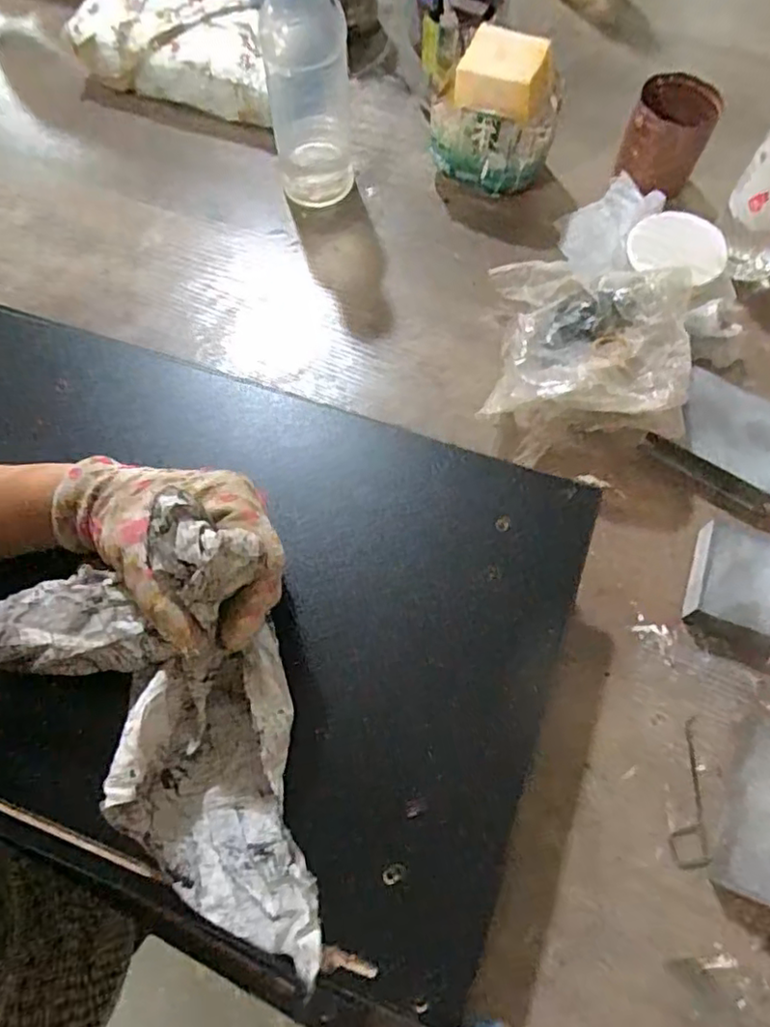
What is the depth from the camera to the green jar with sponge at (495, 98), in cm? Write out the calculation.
Opposite edges: (494, 23), (494, 196)
Physical size across the view ≈ 14.6 cm
Size in the image = 196 - 23 = 173 px
Focal length ≈ 630 px
Depth = focal length · physical size / size in the image = 630 · 14.6 / 173 = 53.2 cm
